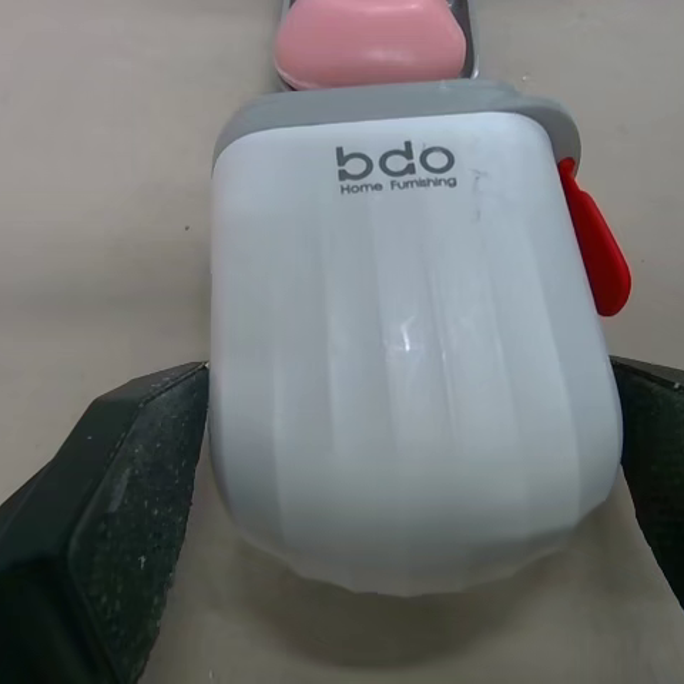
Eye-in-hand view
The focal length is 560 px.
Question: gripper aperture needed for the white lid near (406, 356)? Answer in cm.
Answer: About 5.7 centimeters.

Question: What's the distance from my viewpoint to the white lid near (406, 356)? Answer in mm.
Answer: About 79 millimeters.

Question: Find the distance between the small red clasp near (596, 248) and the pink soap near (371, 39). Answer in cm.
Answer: About 7.4 centimeters.

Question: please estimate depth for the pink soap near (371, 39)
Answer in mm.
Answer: About 131 millimeters.

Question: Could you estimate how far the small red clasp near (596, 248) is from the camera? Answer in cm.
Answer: About 10.4 centimeters.

